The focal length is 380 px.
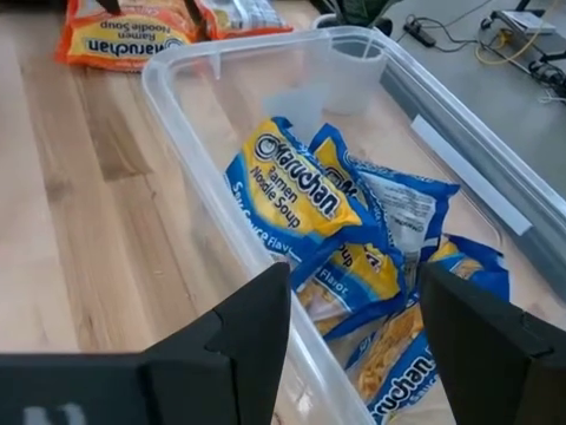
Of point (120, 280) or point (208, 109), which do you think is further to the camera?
point (208, 109)

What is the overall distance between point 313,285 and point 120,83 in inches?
12.71

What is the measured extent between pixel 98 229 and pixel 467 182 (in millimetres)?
287

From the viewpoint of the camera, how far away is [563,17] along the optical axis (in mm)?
3097

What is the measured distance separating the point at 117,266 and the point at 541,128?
264.5cm

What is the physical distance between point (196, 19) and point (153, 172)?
9.64 inches

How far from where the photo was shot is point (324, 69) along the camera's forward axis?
0.948ft

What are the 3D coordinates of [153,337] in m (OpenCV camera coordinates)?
(-0.090, 0.088, 0.280)

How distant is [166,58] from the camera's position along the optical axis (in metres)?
0.221

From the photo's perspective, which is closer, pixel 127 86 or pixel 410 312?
pixel 410 312

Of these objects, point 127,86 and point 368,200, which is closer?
point 368,200

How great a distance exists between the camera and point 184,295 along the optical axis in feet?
0.990

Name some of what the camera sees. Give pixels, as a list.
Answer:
- clear tub (221, 177)

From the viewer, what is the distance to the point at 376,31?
289mm

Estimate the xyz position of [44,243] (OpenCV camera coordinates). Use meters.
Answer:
(-0.181, 0.024, 0.311)

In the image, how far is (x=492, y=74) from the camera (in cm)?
252.4

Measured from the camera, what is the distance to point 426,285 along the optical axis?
9.5 cm

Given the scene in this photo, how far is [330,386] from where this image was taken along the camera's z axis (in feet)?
0.439
